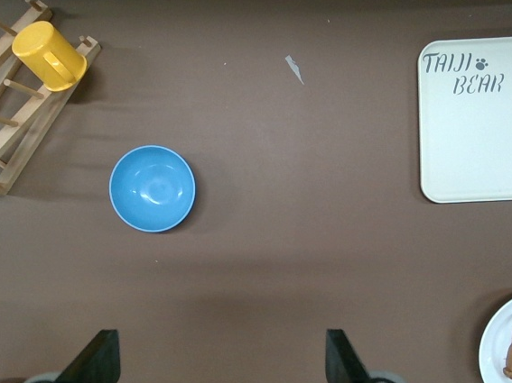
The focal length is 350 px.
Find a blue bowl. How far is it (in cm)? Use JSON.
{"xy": [151, 187], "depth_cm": 57.6}
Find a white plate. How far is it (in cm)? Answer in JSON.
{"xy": [474, 84], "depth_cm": 56.4}
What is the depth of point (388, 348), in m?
0.587
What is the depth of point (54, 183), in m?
0.590
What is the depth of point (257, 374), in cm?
59.4
